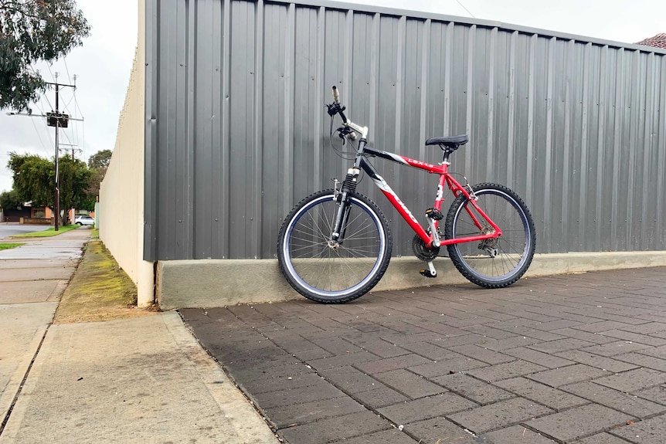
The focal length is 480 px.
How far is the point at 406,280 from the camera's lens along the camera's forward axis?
4.55 m

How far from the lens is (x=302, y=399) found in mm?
2035

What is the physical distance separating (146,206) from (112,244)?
7.24 metres

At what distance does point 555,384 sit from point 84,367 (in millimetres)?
2332

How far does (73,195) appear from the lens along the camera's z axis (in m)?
48.9

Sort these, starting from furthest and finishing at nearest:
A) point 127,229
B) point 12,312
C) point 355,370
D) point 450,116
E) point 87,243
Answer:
1. point 87,243
2. point 127,229
3. point 450,116
4. point 12,312
5. point 355,370

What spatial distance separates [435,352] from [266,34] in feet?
10.1

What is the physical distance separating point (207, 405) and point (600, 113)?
539 centimetres

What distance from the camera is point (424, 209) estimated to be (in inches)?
185

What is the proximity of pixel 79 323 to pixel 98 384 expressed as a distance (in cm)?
148

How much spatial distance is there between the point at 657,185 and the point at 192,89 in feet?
17.7

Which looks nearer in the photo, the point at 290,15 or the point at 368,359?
the point at 368,359

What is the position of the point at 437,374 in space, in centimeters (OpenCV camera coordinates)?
(50, 72, 226)

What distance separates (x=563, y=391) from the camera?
79.0 inches

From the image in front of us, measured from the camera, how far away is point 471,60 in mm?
4852

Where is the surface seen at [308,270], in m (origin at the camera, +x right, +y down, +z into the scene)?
(-0.22, 0.43, 4.23)

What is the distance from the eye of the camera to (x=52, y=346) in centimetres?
293

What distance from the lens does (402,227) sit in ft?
15.0

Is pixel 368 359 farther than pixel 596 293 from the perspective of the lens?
No

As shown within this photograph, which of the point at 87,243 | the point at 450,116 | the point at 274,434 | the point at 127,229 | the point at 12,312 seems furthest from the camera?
the point at 87,243

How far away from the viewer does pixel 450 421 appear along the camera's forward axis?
1.78 meters

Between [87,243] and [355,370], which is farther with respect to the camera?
[87,243]

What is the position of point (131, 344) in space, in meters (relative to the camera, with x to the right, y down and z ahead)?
(-1.24, 0.76, 2.93)
